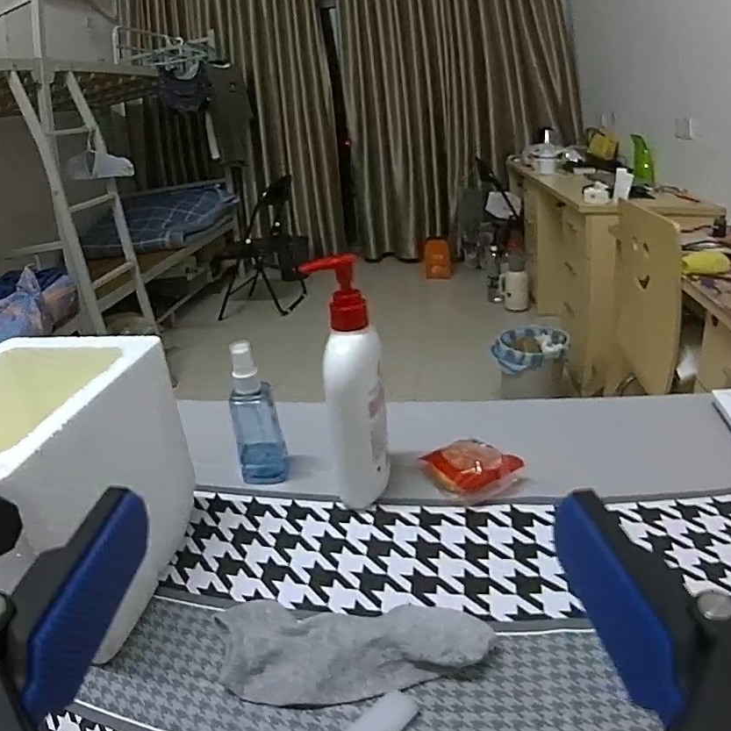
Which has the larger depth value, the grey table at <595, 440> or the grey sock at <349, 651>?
the grey table
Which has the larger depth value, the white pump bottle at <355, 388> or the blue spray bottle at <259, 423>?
the blue spray bottle
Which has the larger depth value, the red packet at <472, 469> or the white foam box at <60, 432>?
the red packet
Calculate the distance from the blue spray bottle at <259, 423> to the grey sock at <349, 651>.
approx. 21.9 cm
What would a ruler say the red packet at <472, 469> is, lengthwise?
approx. 8.7 cm
